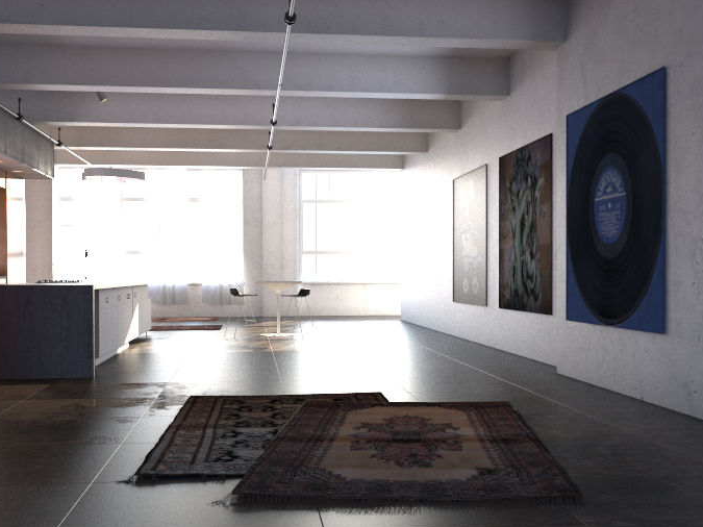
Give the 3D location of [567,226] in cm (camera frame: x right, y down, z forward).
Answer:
(222, -38, 948)

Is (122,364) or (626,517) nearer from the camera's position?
(626,517)

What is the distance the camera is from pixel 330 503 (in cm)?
424

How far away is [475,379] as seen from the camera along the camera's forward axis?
9210 mm

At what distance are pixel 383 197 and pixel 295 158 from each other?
394 centimetres

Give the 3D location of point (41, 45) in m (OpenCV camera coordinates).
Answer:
(-3.92, -2.75, 11.81)

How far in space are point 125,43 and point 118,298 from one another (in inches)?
129

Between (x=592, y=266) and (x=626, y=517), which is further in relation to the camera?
(x=592, y=266)

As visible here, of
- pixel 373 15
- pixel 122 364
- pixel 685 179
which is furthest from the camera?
pixel 122 364

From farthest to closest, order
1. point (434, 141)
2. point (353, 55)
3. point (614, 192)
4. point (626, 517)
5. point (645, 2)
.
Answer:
point (434, 141), point (353, 55), point (614, 192), point (645, 2), point (626, 517)

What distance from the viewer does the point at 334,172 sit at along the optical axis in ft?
78.6

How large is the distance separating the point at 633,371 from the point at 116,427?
429cm

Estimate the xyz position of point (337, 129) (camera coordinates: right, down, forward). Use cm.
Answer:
(-22, -222, 1540)

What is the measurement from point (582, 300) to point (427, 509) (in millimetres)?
5329

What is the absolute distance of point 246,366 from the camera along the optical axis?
10701mm

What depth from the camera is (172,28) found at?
9139 millimetres

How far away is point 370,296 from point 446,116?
9.24 metres

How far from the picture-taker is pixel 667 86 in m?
7.23

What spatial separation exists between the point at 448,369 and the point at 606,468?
528 centimetres

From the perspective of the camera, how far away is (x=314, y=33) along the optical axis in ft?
30.5

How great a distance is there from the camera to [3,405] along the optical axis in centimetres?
754

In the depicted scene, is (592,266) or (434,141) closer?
(592,266)

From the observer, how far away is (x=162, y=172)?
2322 cm
